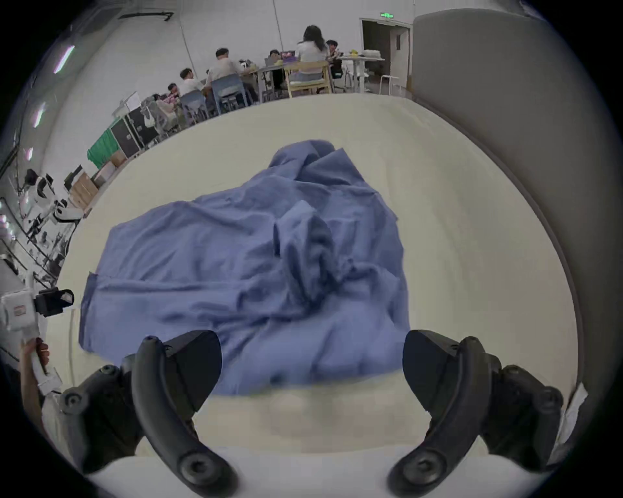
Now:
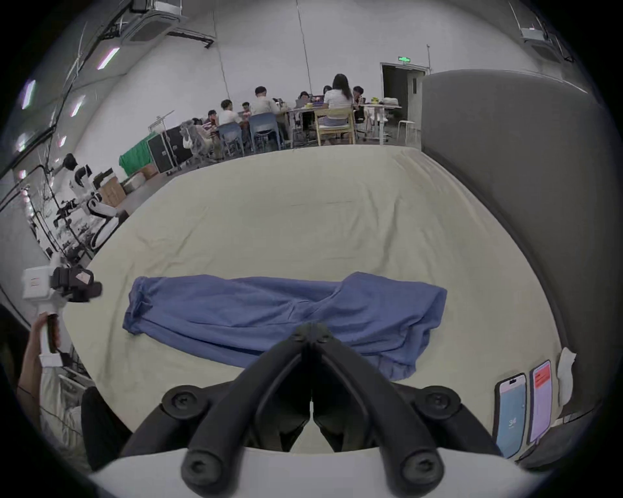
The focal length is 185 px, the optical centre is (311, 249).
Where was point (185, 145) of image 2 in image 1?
[147, 124]
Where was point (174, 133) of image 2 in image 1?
[136, 114]
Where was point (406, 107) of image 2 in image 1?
[389, 63]
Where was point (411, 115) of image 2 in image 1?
[394, 71]
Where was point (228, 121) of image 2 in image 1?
[189, 90]
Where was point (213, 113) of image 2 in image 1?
[174, 86]
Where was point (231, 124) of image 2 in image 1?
[193, 93]
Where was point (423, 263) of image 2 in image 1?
[443, 273]
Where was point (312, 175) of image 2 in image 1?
[269, 132]
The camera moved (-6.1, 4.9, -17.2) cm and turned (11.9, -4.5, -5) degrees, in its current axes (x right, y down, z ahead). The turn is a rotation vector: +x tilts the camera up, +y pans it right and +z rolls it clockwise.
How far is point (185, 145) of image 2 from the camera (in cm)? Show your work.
Same point in image 1: (147, 124)
Lens distortion: too large to triangulate
Depth by eye ≈ 272.3 cm
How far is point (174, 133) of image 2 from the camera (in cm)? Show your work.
Same point in image 1: (136, 114)
Lens distortion: too large to triangulate
Depth by eye ≈ 348.1 cm
